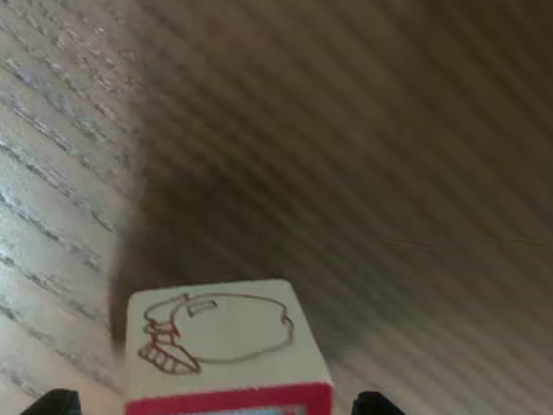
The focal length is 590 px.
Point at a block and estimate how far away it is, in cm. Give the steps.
Location: (227, 370)
Endpoints: (126, 409), (331, 409)
Span in the image = 331 - 126 = 205 px
Real span ≈ 2.9 cm
Distance from the camera = focal length · real span / span in the image = 590 · 2.9 / 205 = 8.3 cm
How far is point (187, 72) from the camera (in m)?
0.093
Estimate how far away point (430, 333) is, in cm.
11.7
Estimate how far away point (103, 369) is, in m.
0.113
